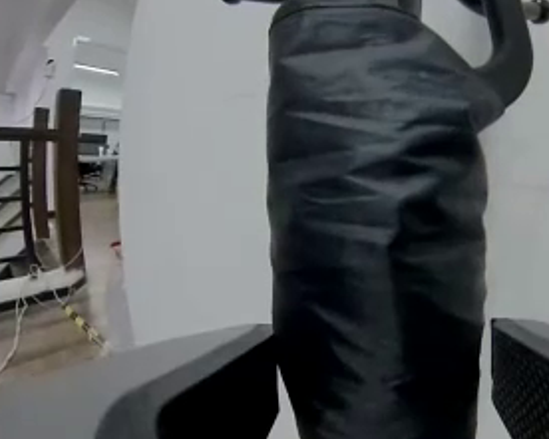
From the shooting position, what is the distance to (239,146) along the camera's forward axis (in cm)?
64.9

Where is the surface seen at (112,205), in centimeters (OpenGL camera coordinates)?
(-274.5, 17.2, -521.2)

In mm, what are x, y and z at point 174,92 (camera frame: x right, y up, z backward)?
(-290, 335, -812)

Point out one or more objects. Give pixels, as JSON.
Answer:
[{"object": "black folded umbrella", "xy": [374, 320]}]

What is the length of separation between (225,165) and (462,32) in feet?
1.774

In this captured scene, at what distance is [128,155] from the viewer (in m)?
1.029

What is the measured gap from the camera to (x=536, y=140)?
283 millimetres

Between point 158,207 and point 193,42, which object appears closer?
point 193,42

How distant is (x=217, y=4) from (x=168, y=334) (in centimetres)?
94.2

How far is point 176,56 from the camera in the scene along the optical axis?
80.0cm

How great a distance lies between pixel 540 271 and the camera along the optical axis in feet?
0.996

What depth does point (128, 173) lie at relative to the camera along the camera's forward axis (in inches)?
40.81

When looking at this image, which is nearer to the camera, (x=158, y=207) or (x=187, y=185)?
(x=187, y=185)

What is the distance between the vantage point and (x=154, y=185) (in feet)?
3.005

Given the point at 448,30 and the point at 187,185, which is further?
the point at 187,185

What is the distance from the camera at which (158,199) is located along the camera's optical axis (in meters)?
0.905

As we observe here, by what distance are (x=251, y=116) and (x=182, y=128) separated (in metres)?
0.262

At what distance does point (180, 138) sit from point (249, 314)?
1.545ft
